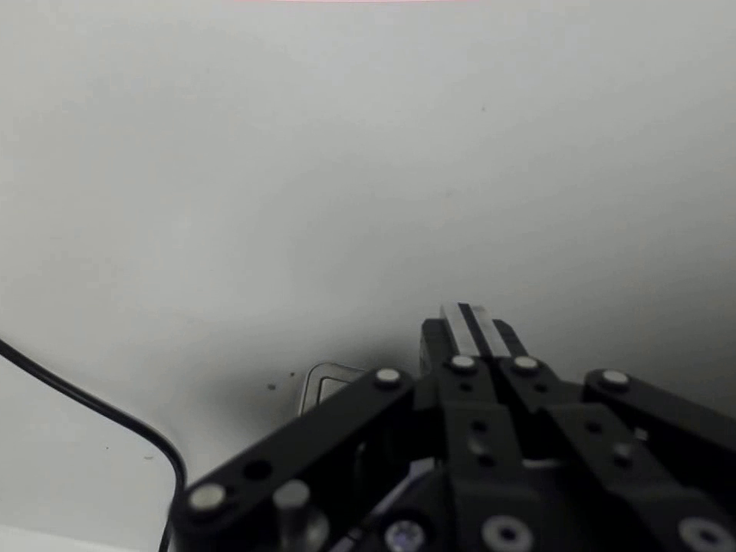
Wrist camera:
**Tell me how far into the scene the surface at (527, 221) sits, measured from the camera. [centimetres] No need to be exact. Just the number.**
25

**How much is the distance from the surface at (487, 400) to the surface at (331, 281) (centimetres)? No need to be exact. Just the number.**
17

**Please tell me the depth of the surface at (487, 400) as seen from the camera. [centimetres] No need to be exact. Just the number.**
11

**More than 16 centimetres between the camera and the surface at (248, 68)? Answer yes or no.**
yes

